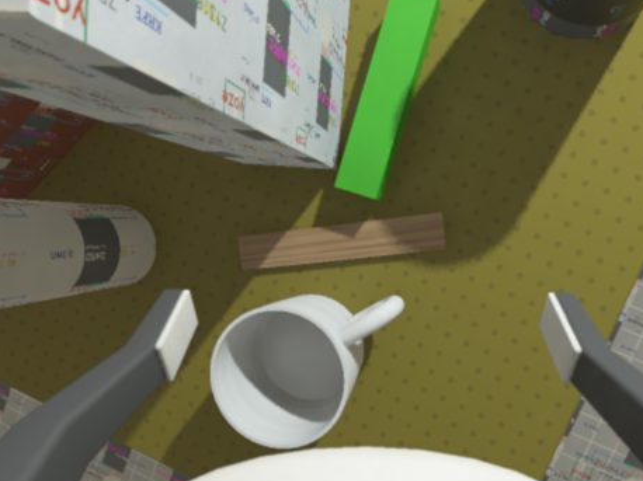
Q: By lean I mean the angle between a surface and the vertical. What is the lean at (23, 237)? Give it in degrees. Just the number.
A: 0
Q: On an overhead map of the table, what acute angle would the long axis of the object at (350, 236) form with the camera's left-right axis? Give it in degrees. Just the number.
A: 7
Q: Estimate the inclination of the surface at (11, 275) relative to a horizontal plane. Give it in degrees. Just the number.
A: 90
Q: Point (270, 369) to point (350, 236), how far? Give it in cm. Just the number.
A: 10.0
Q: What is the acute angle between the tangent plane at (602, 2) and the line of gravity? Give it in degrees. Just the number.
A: 0
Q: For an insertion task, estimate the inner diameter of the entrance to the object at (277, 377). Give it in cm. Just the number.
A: 7.0
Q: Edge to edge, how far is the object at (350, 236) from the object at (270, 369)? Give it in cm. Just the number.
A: 2.0
